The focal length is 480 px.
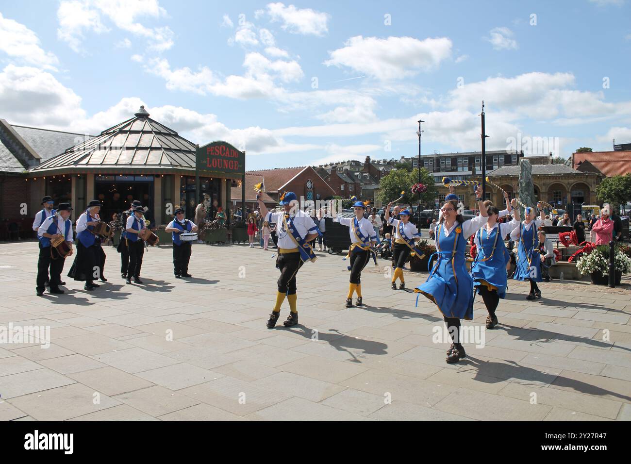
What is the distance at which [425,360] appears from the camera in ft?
17.8

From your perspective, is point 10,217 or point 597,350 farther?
point 10,217

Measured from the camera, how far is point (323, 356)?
221 inches

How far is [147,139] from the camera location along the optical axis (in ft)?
98.6

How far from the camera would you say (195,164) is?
27.8 m

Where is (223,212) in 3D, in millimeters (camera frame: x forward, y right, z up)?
(26109, -5082, 1080)

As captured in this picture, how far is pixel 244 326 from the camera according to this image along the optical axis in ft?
23.1

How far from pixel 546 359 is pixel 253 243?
19.4m

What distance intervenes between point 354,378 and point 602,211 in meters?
10.0

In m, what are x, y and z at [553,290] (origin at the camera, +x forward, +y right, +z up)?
(10.65, 5.34, -1.30)

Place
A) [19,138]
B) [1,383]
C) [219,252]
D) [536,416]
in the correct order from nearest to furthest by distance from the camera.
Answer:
[536,416]
[1,383]
[219,252]
[19,138]

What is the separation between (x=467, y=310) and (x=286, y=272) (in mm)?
2728

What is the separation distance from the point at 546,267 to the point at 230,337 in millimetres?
8908

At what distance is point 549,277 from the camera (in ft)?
39.8

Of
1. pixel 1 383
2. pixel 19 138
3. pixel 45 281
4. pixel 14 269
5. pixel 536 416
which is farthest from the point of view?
pixel 19 138

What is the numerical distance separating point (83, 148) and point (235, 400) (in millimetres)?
30634

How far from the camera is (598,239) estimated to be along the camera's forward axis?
12.2 meters

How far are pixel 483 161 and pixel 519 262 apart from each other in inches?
651

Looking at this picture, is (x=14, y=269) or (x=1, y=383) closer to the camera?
(x=1, y=383)

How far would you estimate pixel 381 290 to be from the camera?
10688 mm

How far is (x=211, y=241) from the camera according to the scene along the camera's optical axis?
2411 cm
